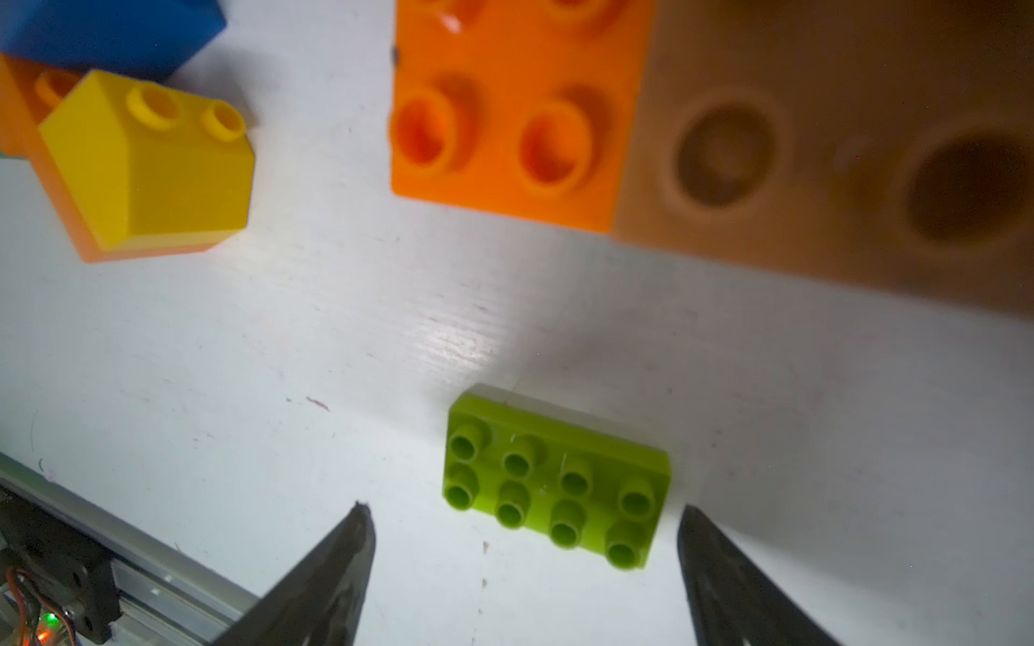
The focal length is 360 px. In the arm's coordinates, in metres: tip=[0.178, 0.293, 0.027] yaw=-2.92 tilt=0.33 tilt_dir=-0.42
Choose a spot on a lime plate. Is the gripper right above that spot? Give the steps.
Lime plate: at (557, 491)
Spot straight below the gripper: (527, 507)
Gap right in the picture: about 0.007 m
Gap up in the picture: about 0.005 m
Picture right, in the arm's axes = (cos(yaw), sin(yaw)) = (cos(-2.92), sin(-2.92)) = (-0.976, -0.220)
Picture up, in the arm's axes = (-sin(yaw), cos(yaw)) = (0.220, -0.976)
Move = gap right * picture right + gap up * picture up = 0.007 * (-0.976, -0.220) + 0.005 * (0.220, -0.976) = (-0.006, -0.006) m
Goal = tip + move = (0.178, 0.293) + (-0.006, -0.006) = (0.172, 0.287) m
Distance to move = sqrt((-0.006)^2 + (-0.006)^2) = 0.008 m
Lined up (within 0.02 m)? 0.008 < 0.02, so yes
